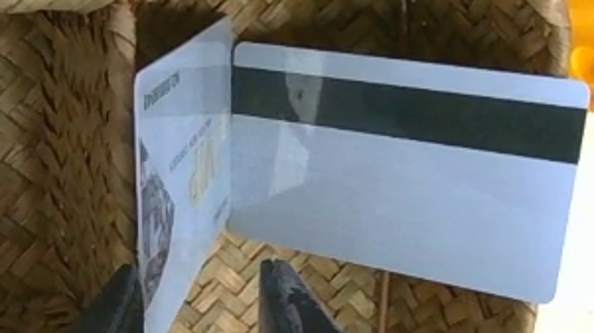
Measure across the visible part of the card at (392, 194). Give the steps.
Actual size ≈ 5.3 cm
Edge pixels: (380, 269), (414, 61)
Size in pixels = √((414 - 380)² + (269 - 61)²) = 211 px
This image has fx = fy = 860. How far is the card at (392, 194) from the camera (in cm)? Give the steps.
Distance from the camera = focal length × actual size / size in pixels = 860 × 5.3 / 211 = 21.6 cm
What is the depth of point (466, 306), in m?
0.23
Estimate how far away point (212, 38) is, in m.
0.20
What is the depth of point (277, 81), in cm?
21.3
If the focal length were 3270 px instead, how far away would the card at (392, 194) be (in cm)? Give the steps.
Distance from the camera = focal length × actual size / size in pixels = 3270 × 5.3 / 211 = 82.1 cm
